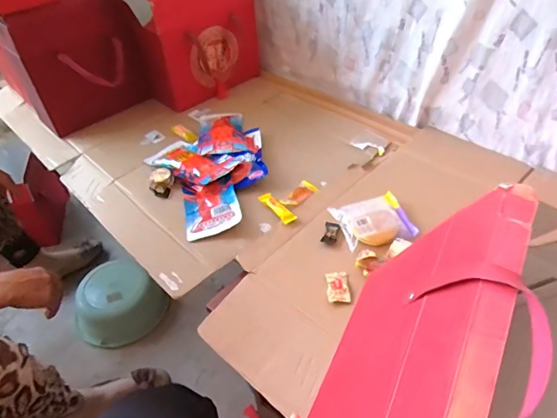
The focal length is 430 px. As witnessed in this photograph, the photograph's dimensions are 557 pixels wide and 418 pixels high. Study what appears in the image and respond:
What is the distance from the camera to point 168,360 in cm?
108.7

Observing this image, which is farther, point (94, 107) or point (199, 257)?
point (94, 107)

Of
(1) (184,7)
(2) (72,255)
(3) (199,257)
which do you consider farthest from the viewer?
(2) (72,255)

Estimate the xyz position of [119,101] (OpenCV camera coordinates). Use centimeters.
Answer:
(-37.7, -25.5, 102.9)

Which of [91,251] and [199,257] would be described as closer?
[199,257]

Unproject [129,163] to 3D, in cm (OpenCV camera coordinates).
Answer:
(-31.6, -9.7, 91.7)

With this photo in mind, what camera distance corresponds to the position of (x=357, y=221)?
0.70 metres

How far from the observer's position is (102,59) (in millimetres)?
1101

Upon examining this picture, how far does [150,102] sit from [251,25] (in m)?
0.31

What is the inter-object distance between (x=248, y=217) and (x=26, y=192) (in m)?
0.80

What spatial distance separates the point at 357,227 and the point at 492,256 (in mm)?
421

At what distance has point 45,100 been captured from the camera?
0.92 m

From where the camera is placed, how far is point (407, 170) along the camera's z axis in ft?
2.69

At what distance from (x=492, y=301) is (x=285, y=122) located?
75.5 cm

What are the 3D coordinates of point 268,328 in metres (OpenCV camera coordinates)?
(-0.015, 0.166, 0.605)

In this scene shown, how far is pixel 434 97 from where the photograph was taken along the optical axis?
87.2 centimetres

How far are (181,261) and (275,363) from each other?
22.8 cm

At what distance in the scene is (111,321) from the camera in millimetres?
1121

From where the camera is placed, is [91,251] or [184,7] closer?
[184,7]

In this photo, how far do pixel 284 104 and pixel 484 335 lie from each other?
33.78 inches

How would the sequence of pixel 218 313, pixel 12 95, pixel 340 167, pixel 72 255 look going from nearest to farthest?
pixel 218 313 → pixel 340 167 → pixel 12 95 → pixel 72 255

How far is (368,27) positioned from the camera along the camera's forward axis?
35.51 inches

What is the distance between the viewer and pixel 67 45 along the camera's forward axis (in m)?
0.95
